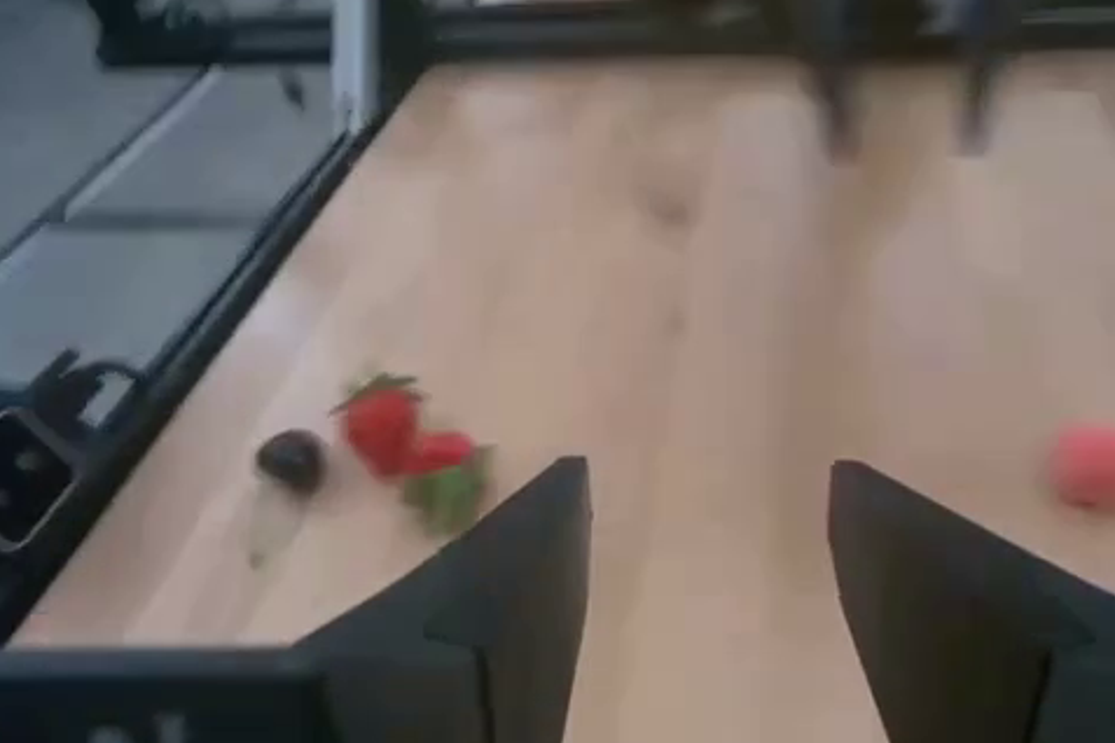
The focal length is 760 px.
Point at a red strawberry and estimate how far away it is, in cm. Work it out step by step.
Pixel: (379, 412)
Opposite edges: (377, 377), (377, 475)
Apparent size = 475 - 377 = 98 px
Actual size ~ 4.1 cm
Depth = focal length * actual size / apparent size = 760 * 4.1 / 98 = 31.8 cm
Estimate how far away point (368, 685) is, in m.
0.036
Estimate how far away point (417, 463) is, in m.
0.287
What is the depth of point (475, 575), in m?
0.068
